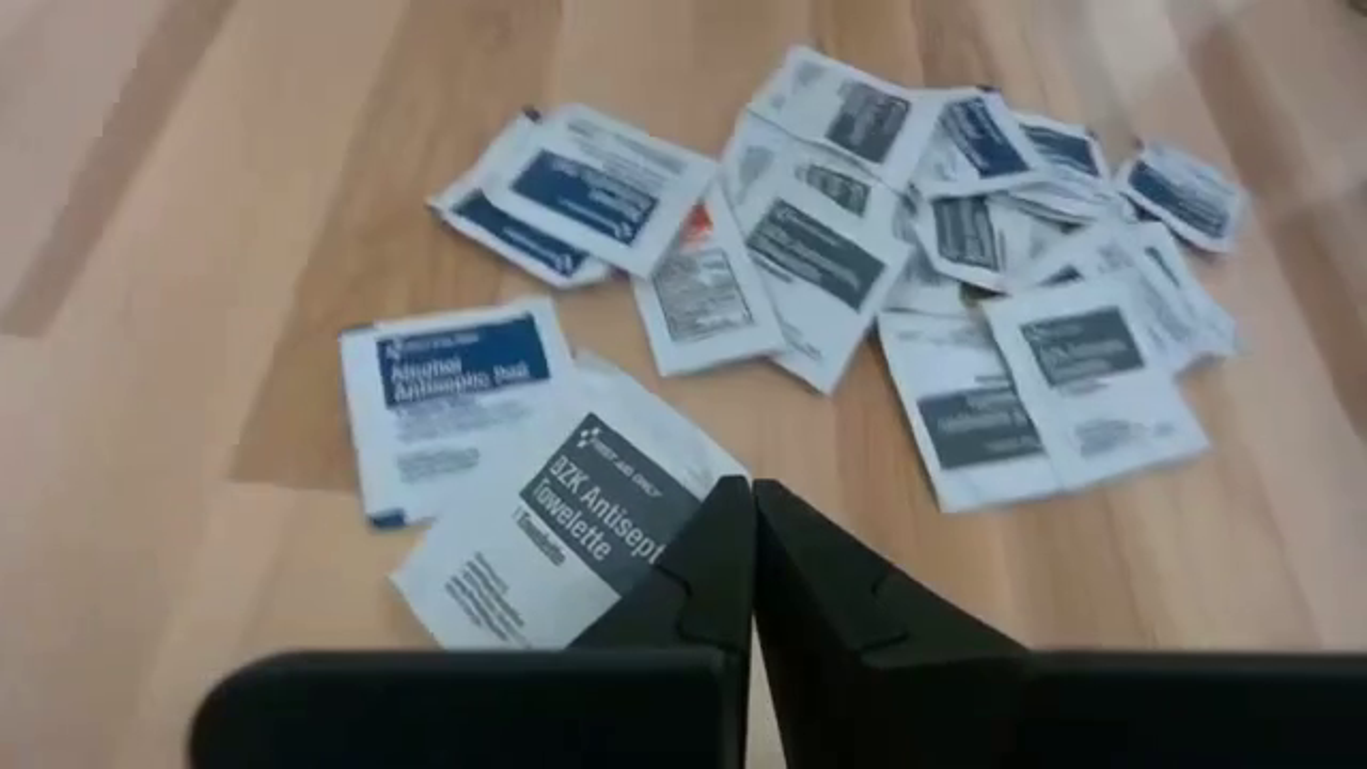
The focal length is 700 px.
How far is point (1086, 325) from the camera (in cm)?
20.5
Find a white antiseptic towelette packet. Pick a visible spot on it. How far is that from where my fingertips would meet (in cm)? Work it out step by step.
Where the fingertips would meet: pixel (751, 504), depth ≈ 10.9 cm
White antiseptic towelette packet: pixel (985, 458), depth ≈ 18.0 cm
Ahead = object depth - fingertip depth = 18.0 - 10.9 = 7.1 cm
Right of the fingertips ≈ 6.8 cm
Down from the fingertips ≈ 0.0 cm
Distance = √(ahead² + right² + down²) = √(7.1² + 6.8² + 0.0²) = 9.8 cm
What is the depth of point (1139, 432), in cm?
19.4
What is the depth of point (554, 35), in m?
0.22
